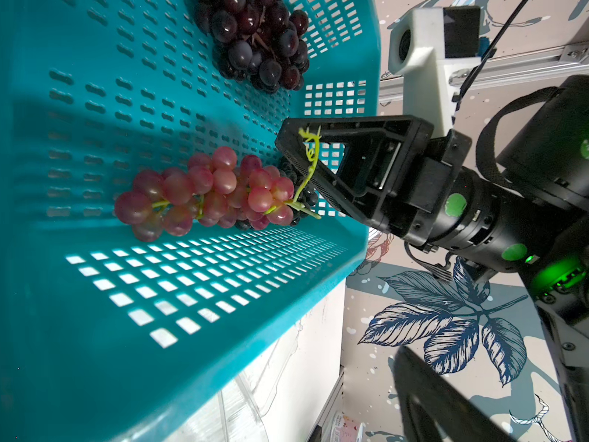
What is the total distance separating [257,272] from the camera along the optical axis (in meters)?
0.16

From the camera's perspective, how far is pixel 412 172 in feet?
0.52

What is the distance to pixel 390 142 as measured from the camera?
0.523ft

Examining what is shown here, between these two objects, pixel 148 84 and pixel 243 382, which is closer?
pixel 148 84

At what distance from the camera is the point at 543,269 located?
0.19m

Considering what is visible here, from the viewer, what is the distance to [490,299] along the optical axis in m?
0.58

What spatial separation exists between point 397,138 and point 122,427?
171mm

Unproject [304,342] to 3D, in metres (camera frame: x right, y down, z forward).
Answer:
(0.016, 0.205, 0.456)

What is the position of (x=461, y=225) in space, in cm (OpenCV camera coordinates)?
(11.1, 0.3, 18.0)

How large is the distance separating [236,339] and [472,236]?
173 millimetres

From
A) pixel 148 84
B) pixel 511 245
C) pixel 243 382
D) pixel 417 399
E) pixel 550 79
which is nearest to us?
pixel 417 399

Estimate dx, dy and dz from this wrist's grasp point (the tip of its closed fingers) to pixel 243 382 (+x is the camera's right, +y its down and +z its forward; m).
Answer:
(-0.052, 0.130, 0.196)

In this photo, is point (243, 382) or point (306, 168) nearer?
point (306, 168)

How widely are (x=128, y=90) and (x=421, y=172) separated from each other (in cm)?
18.6

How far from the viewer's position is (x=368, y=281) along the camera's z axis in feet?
2.32

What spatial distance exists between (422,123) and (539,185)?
87mm

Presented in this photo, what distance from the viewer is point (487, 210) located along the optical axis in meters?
0.18

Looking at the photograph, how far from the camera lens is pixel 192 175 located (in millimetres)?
153

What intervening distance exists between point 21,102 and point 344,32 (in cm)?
29.9

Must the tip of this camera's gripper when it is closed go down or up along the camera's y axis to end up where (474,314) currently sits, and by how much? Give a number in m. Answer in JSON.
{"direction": "down", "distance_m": 0.142}

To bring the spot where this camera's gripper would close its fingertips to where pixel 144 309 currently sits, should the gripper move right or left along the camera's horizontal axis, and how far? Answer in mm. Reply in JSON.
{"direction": "left", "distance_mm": 51}

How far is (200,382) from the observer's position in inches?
3.19

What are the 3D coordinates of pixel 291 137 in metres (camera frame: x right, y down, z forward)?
(-0.003, -0.053, 0.167)

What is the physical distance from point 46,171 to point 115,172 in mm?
34

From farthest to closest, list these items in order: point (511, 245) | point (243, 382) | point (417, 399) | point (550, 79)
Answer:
point (550, 79)
point (243, 382)
point (511, 245)
point (417, 399)

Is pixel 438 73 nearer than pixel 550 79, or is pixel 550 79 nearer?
pixel 438 73

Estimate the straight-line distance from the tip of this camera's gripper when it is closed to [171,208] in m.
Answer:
0.10
